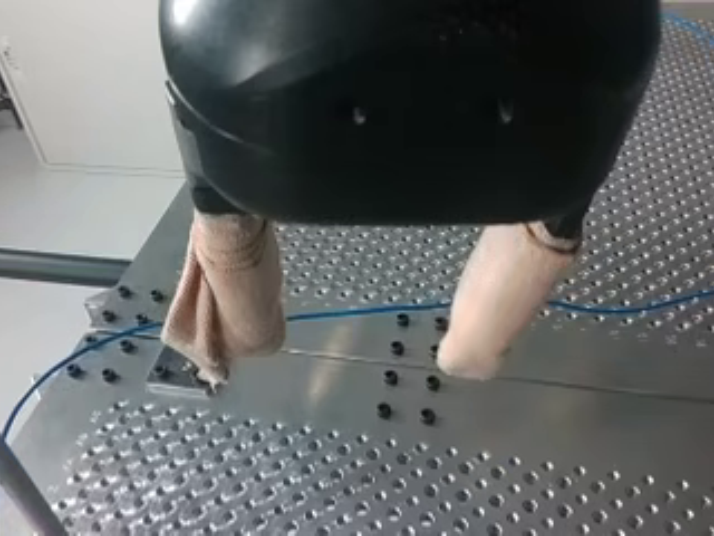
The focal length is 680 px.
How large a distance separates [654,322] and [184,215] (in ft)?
1.41

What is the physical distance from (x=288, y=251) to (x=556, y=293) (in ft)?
0.77

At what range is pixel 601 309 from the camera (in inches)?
20.95

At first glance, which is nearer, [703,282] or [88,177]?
[703,282]

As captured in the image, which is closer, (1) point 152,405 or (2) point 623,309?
(1) point 152,405

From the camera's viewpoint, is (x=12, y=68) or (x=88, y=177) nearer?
(x=12, y=68)

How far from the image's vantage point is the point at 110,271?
648 mm

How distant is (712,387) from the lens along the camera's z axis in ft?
1.55

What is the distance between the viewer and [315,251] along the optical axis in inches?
24.07

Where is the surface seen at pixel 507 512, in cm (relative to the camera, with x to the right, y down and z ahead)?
(9.1, 14.7, 40.9)

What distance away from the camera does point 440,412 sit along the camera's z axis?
468 mm

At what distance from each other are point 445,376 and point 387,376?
0.04 metres

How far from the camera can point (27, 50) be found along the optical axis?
173.7 centimetres

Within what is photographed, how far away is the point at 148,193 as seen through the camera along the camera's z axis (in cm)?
187.2

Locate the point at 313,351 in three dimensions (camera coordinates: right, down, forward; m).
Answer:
(-0.033, 0.064, 0.517)

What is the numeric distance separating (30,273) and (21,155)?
1.60 m

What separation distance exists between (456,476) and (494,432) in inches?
1.73

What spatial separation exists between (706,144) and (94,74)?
151.5 cm

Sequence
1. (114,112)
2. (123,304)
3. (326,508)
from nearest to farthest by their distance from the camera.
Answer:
(326,508)
(123,304)
(114,112)

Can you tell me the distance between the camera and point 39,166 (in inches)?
79.20

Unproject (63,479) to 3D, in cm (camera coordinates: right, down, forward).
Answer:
(-19.5, 14.1, 44.3)

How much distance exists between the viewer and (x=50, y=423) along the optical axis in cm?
47.8

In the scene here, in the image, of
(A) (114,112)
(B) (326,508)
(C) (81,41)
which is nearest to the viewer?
(B) (326,508)
